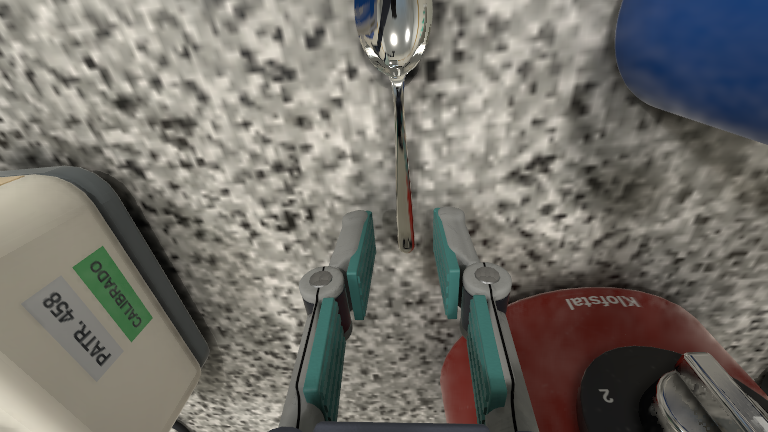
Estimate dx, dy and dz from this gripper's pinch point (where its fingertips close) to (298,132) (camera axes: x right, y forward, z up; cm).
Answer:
(-4.9, 1.2, 5.4)

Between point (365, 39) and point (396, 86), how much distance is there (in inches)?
0.83

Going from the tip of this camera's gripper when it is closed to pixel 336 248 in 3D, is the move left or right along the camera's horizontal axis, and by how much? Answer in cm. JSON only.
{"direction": "left", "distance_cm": 2.7}

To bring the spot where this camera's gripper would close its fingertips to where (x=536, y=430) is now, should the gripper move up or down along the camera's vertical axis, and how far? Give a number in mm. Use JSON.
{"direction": "down", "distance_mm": 33}

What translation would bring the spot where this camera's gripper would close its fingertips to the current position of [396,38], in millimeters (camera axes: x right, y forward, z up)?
(-4, -13, 85)

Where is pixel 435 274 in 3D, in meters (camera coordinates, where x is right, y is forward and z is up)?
(0.031, 0.188, -0.036)

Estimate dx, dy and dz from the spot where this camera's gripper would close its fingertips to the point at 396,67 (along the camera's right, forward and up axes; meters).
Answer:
(-0.004, -0.012, 0.074)

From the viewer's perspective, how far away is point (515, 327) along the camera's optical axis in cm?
17.0

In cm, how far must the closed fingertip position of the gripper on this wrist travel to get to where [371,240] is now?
1.5

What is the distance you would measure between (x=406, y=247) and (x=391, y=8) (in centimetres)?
11.3

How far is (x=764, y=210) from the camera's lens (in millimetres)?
155

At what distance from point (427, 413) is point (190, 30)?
309mm

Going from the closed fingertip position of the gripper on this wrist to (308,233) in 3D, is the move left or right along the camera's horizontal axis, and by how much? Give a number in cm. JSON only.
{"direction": "left", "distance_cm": 5.2}

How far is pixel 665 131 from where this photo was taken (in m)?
0.138

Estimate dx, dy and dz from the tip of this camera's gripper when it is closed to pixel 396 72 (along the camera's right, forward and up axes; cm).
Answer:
(-0.4, -1.3, 7.2)

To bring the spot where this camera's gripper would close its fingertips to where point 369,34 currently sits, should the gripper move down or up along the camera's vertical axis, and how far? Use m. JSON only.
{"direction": "up", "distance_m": 0.085}

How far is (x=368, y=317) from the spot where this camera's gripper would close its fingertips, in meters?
0.095

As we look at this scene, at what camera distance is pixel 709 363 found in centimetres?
10.5

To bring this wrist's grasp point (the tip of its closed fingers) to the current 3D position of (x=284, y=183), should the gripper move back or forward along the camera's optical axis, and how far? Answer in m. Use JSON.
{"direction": "forward", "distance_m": 0.026}

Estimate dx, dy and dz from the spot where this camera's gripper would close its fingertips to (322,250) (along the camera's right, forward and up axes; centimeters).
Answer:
(-4.5, 4.8, -0.6)
